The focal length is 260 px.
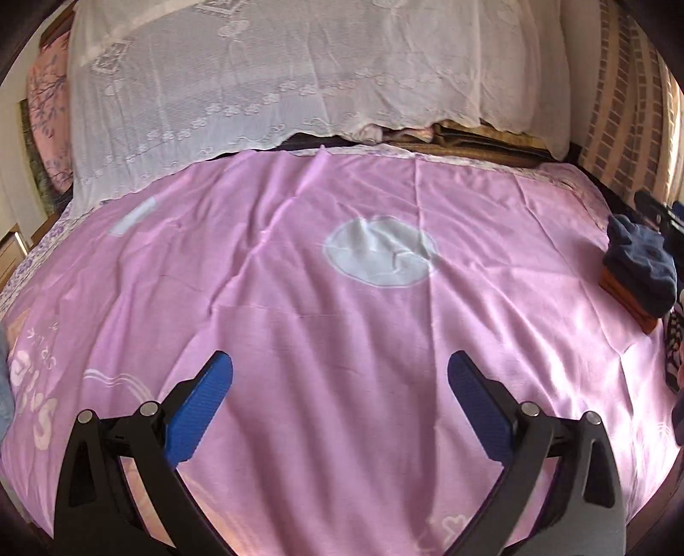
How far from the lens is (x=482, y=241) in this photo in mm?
346

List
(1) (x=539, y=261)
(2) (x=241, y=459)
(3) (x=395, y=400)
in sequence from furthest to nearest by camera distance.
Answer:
(1) (x=539, y=261)
(3) (x=395, y=400)
(2) (x=241, y=459)

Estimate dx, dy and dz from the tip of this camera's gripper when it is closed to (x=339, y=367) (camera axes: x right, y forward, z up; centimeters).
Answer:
(0.0, 8.2, -3.7)

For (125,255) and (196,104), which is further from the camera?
(196,104)

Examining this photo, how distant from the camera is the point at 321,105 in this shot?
0.64 m

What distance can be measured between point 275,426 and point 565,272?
1.386ft

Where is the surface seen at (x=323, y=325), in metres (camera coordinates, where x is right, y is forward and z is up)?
(-0.015, 0.246, -0.042)

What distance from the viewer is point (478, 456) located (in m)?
0.14

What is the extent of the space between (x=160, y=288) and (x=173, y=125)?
25.12 inches

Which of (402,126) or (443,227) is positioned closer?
(443,227)

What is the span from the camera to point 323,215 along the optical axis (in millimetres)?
413

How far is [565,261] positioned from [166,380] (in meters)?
0.54

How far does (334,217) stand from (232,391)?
0.30 metres

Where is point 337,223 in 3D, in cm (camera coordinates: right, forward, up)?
(-0.4, 39.3, 8.7)

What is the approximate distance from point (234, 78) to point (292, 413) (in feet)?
2.67

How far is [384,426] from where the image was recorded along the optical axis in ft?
0.57

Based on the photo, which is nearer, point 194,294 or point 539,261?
point 194,294

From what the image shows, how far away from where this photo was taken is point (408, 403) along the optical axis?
0.612 ft

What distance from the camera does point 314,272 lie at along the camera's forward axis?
0.30 metres

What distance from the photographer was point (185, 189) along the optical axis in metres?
0.53

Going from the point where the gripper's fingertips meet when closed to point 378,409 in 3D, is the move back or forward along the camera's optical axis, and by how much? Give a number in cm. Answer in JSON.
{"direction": "forward", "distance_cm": 5.4}

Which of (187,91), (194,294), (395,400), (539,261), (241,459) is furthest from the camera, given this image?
(187,91)

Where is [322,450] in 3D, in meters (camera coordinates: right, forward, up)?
(-0.013, 0.161, -0.122)

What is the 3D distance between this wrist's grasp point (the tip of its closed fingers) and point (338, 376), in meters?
0.09

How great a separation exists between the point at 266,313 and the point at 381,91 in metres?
0.68

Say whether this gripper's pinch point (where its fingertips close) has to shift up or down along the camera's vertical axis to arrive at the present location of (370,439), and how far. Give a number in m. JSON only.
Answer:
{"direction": "down", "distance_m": 0.082}

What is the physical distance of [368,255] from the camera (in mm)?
325
